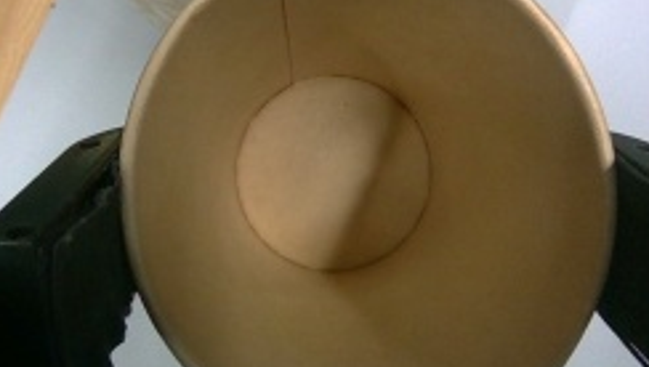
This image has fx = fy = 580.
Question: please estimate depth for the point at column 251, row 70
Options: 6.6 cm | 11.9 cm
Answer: 11.9 cm

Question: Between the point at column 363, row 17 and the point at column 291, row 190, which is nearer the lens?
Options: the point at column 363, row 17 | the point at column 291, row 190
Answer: the point at column 363, row 17

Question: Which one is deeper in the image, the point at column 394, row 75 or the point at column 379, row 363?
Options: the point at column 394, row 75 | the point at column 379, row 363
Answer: the point at column 394, row 75

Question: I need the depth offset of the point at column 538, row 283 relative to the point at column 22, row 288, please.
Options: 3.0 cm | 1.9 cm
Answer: 3.0 cm

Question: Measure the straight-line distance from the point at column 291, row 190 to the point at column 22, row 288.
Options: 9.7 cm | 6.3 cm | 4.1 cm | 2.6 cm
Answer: 9.7 cm

